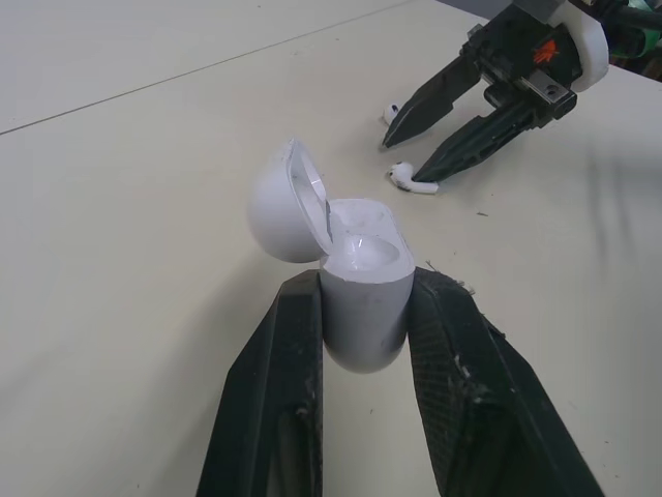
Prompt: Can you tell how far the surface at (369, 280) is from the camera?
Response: 78 millimetres

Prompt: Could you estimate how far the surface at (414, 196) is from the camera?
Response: 236 millimetres

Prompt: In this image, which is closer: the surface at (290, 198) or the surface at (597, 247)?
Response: the surface at (290, 198)

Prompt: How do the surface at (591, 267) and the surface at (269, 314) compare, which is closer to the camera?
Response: the surface at (269, 314)

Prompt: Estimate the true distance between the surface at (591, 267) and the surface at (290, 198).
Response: 210 millimetres

